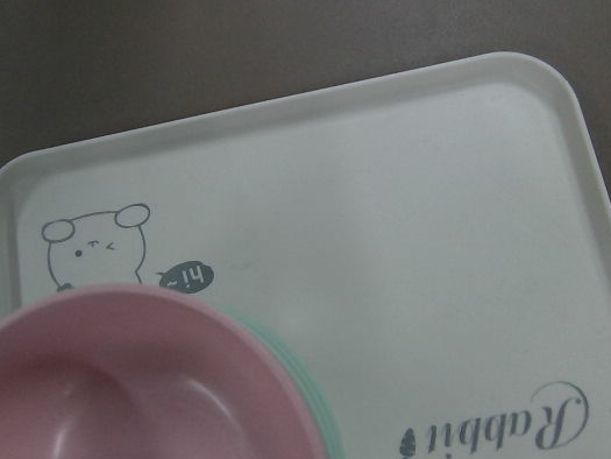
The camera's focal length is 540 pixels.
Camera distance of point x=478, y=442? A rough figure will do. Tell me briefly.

Its depth is about 25 centimeters.

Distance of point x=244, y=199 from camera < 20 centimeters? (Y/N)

N

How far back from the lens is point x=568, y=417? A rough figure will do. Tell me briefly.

25 centimeters or so.

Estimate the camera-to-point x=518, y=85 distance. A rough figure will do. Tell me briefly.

That's 27 centimeters.

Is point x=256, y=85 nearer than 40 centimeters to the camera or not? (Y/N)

Y

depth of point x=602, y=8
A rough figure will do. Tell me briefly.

Looks like 28 centimeters.

